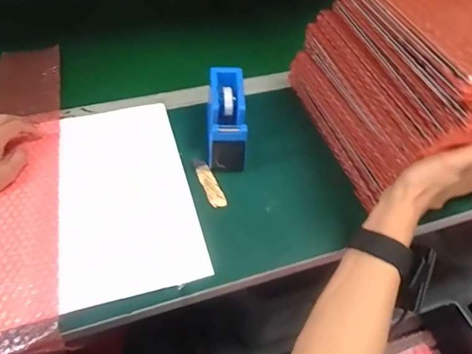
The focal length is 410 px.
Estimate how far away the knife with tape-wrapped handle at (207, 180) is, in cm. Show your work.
Edges: (196, 158), (221, 207)
Physical size ≈ 7.2 cm
Size in the image = sqrt((221 - 196)^2 + (207 - 158)^2) = 55 px
Depth = focal length * physical size / size in the image = 410 * 7.2 / 55 = 53.7 cm
